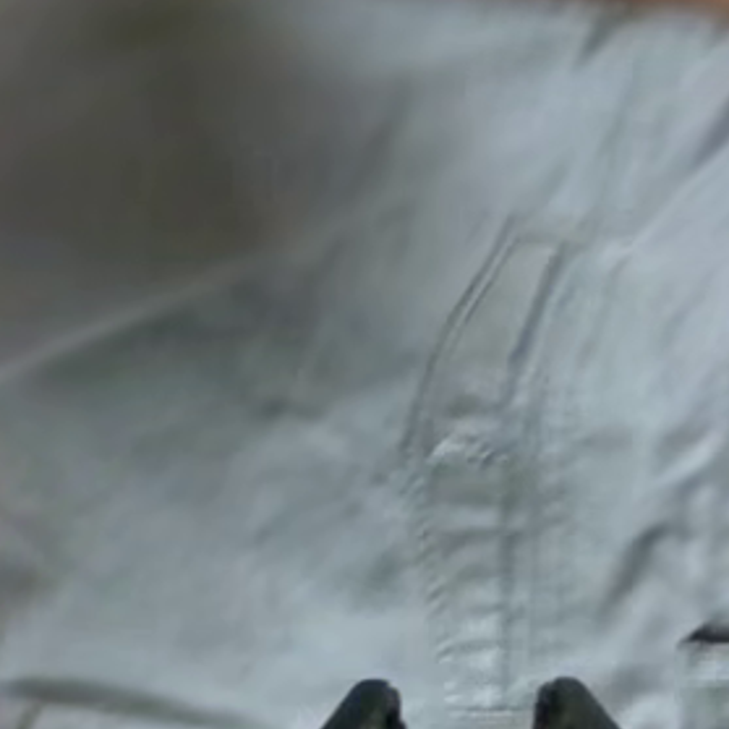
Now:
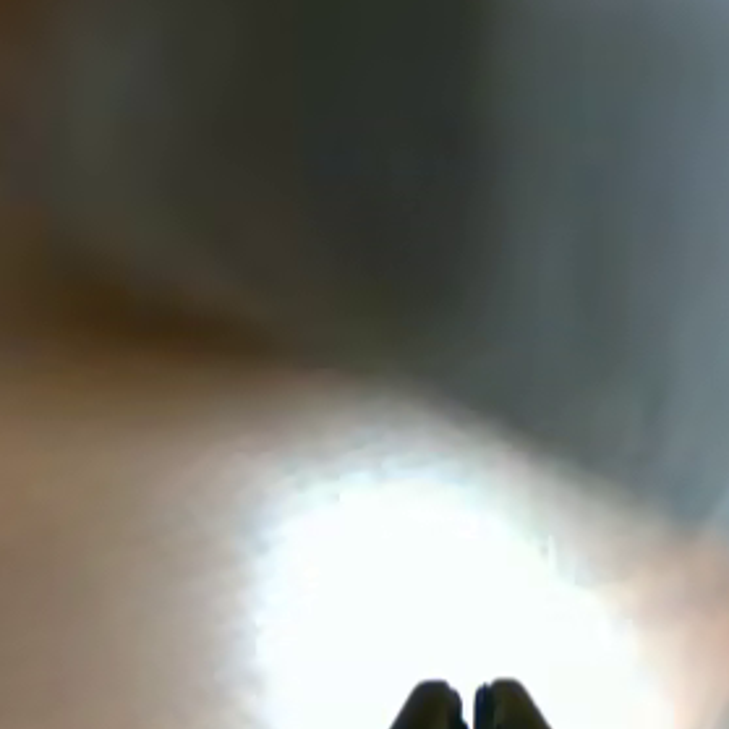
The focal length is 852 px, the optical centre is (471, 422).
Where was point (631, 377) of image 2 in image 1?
[563, 537]
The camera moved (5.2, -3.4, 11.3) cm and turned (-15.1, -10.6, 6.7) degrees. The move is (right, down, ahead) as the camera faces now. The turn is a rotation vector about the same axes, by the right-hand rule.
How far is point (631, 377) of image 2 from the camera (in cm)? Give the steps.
Same point in image 1: (563, 537)
Lens distortion: small
With the camera's turn undone = (563, 537) rotated by (15.1, 10.6, -6.7) degrees = (728, 289)
Disparity in x = 728 - 631 = 97 px
Pixels from centre = 728 - 471 = 257 px
Depth = (focal length * move right - pixels from centre * move ahead) / disparity = (852 * 5.2 - 257 * 11.3) / 97 = (4430.4 - 2904.1) / 97 = 1526.3 / 97 = 15.7 cm
